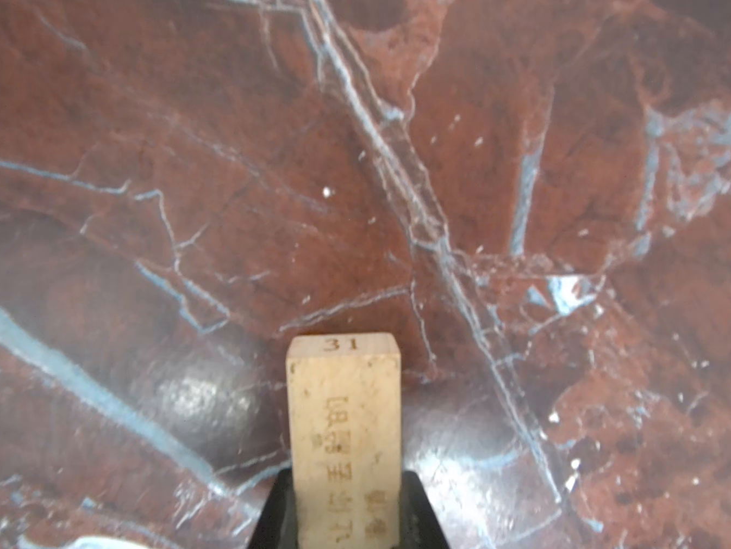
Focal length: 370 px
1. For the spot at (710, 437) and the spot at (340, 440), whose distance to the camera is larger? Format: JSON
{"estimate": "spot at (710, 437)"}
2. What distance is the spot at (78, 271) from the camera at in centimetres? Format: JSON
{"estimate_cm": 8.8}
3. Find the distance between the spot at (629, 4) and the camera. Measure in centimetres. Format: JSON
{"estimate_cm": 8.5}
